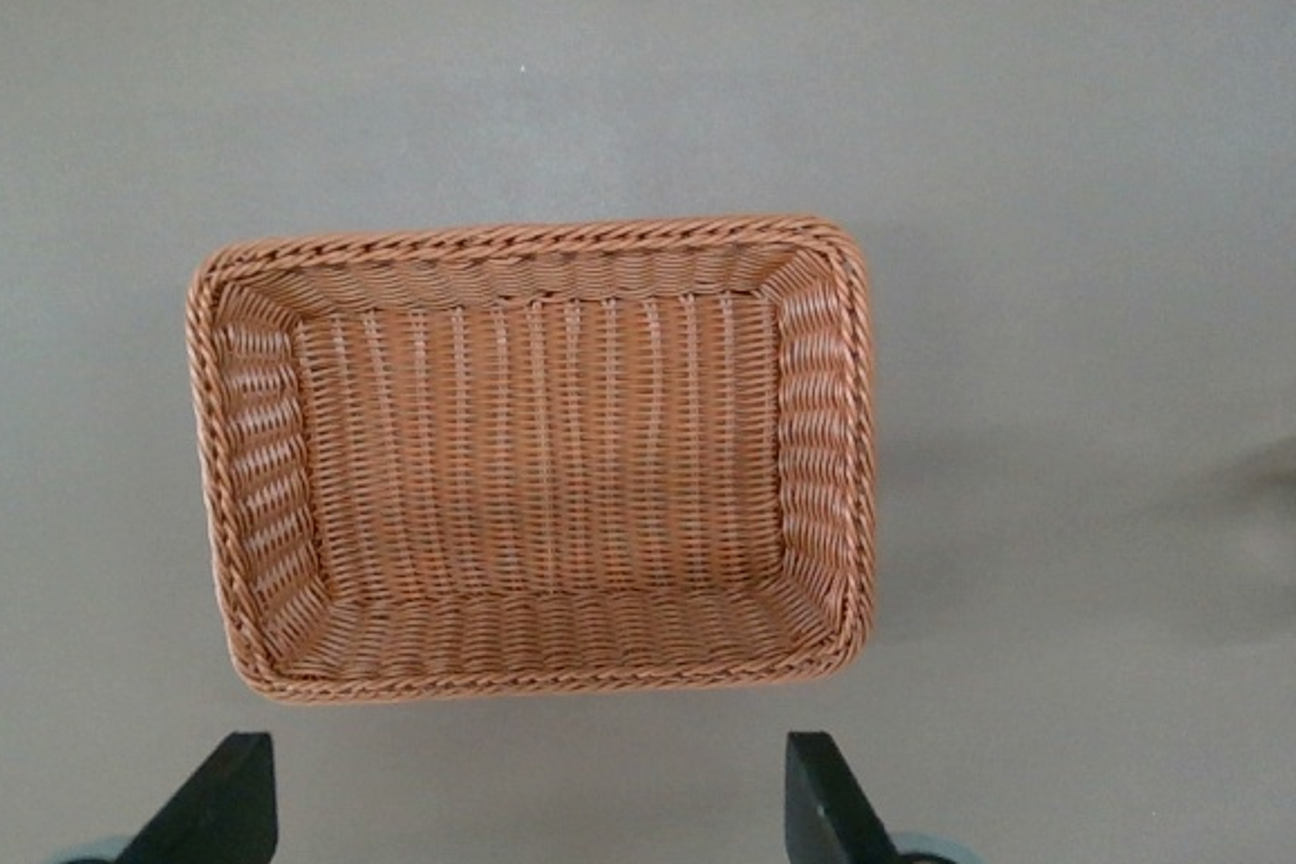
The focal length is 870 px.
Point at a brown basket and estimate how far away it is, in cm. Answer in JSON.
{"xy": [538, 457], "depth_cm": 50.1}
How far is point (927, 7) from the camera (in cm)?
47.4
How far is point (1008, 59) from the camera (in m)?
0.478
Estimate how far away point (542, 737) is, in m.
0.527
